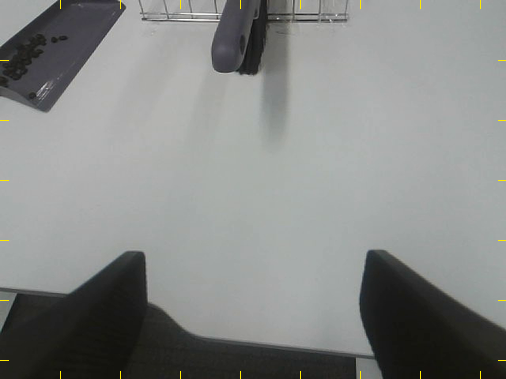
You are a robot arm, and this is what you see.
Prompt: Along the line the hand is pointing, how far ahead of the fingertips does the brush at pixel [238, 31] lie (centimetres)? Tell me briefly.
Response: 26.5 cm.

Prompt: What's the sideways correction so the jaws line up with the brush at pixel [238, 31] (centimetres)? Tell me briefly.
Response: For the brush at pixel [238, 31]: 0.7 cm to the left.

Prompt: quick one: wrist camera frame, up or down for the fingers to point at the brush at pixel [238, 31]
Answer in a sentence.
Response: Move the hand up.

